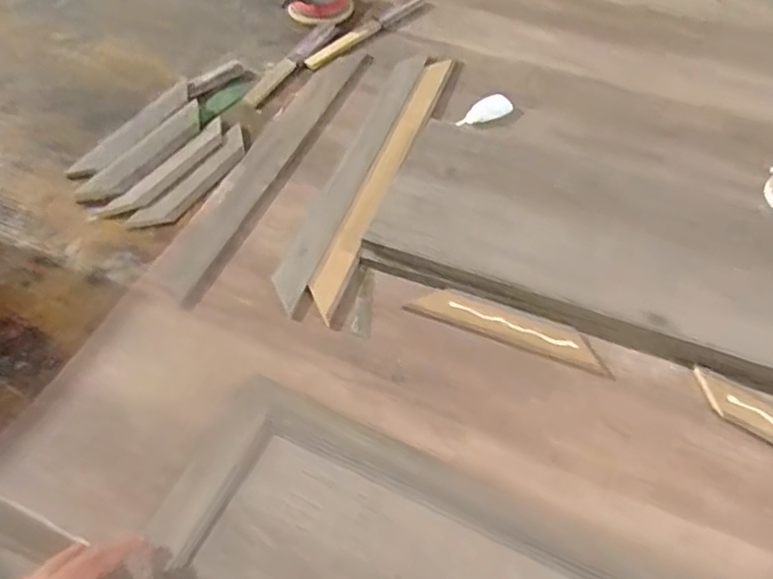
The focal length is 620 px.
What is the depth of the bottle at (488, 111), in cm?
92.0
